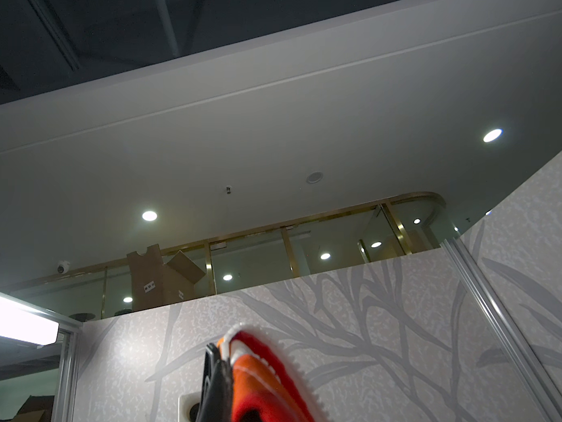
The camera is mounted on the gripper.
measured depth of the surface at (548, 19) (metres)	1.75
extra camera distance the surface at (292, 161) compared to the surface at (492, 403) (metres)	1.42
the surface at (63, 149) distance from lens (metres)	1.40
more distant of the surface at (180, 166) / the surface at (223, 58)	surface at (180, 166)
